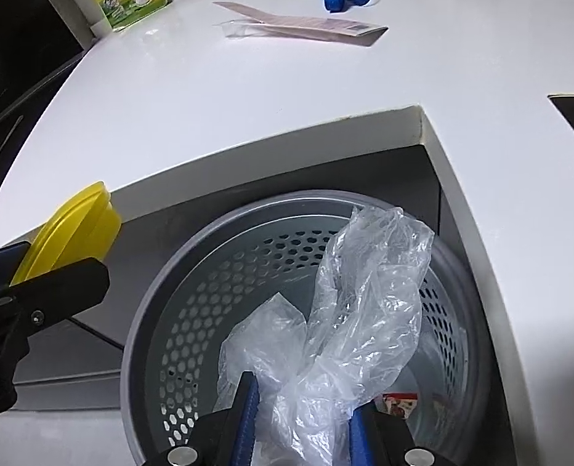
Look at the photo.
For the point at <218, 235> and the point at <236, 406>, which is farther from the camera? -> point at <218, 235>
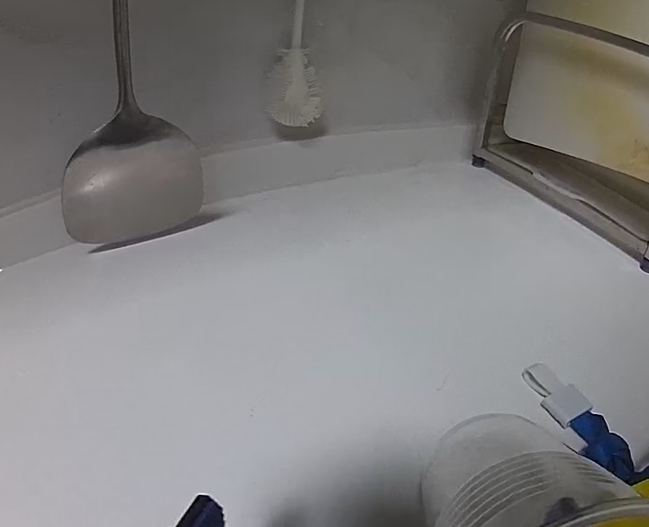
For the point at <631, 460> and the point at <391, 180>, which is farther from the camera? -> point at <391, 180>
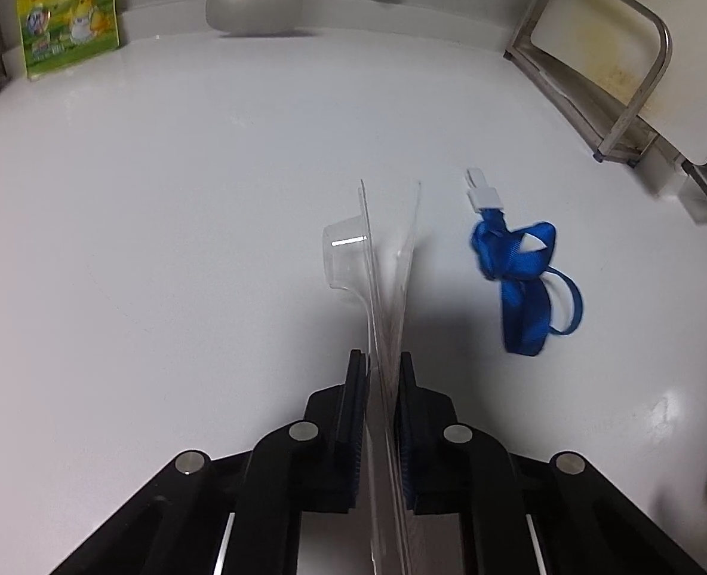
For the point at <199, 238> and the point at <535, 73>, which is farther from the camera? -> point at <535, 73>
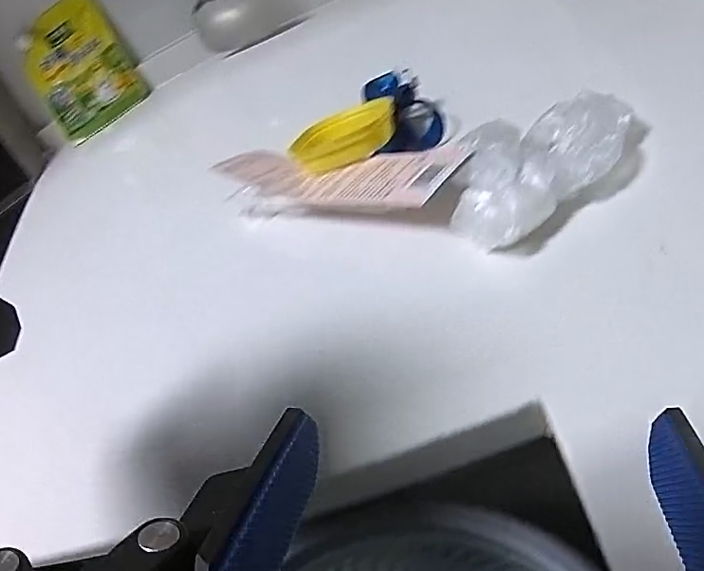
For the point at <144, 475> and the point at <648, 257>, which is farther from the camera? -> point at <144, 475>
